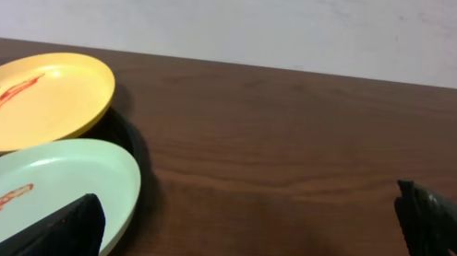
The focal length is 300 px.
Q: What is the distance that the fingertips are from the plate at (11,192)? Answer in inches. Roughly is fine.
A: 11 inches
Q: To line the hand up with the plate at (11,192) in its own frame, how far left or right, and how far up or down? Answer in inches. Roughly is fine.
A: 9 inches left, 5 inches down
